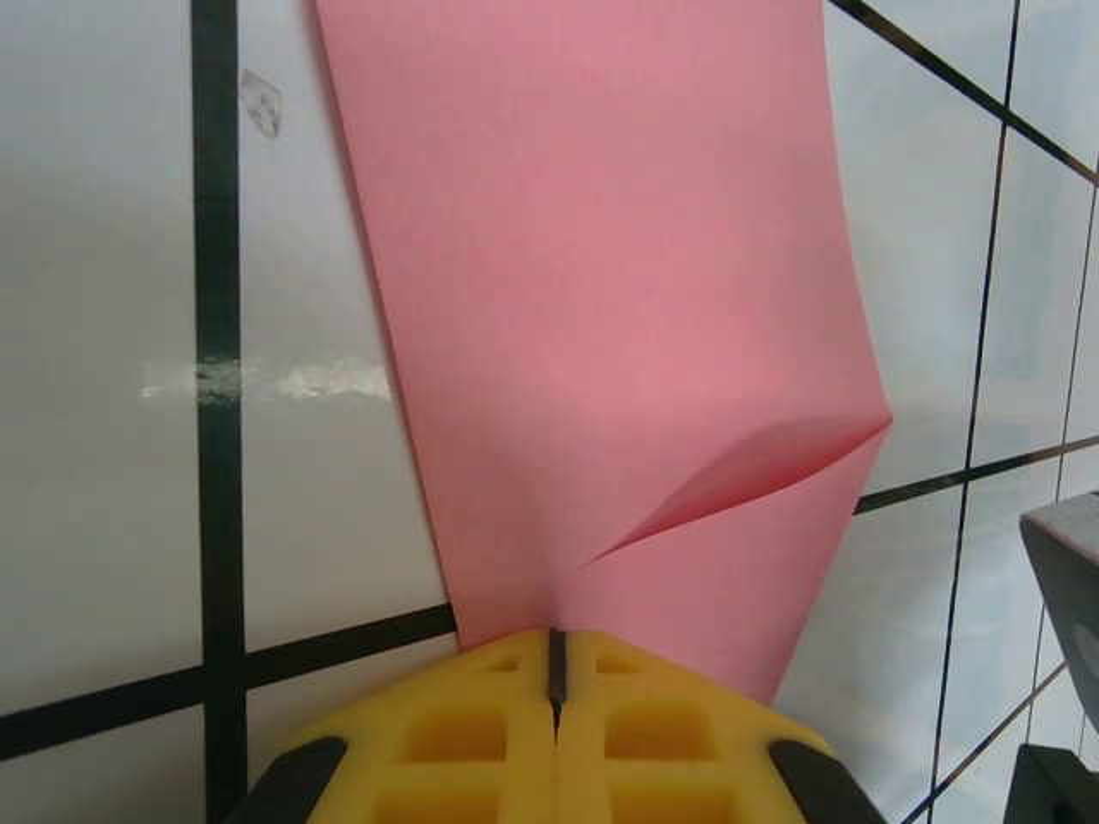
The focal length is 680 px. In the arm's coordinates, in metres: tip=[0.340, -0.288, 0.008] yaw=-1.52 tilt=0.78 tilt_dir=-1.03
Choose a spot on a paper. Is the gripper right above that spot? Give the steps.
Paper: pixel (601, 292)
Spot straight below the gripper: (546, 657)
Error right in the image ≈ 0.010 m
Error up in the image ≈ 0.051 m
Image right, in the arm's axes = (cos(yaw), sin(yaw)) = (cos(-1.52), sin(-1.52)) = (0.051, -0.999)
Image up, in the arm's axes = (-sin(yaw), cos(yaw)) = (0.999, 0.051)
Move = error right × image right + error up × image up = 0.010 × (0.051, -0.999) + 0.051 × (0.999, 0.051) = (0.051, -0.007) m
New position = tip + move = (0.340, -0.288) + (0.051, -0.007) = (0.391, -0.295) m
Length of the move = √(0.051² + (-0.007)²) = 0.051 m
Lined up (within 0.02 m)? 0.051 ≥ 0.02, so no
